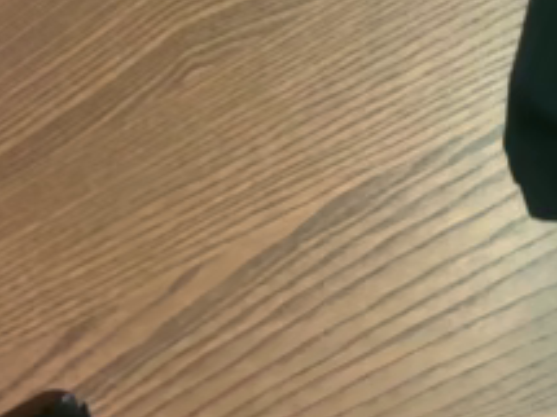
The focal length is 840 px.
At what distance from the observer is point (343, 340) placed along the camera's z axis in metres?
0.388

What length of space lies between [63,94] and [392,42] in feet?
0.564

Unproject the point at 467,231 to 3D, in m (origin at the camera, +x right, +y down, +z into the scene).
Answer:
(0.081, 0.010, 0.355)

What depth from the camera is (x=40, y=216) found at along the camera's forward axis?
0.453 meters

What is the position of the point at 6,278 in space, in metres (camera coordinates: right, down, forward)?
(-0.135, 0.034, 0.468)

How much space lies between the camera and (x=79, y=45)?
428mm

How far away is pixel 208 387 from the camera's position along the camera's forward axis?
42.4 centimetres

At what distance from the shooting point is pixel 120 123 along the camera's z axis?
0.424m

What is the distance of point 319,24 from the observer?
1.216 ft

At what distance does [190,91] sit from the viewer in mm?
405

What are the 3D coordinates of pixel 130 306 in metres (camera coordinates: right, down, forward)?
(-0.069, 0.047, 0.437)

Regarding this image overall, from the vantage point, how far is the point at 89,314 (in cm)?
44.8

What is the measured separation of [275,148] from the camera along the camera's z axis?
389 mm

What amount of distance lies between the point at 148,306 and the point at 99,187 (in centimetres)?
6.3
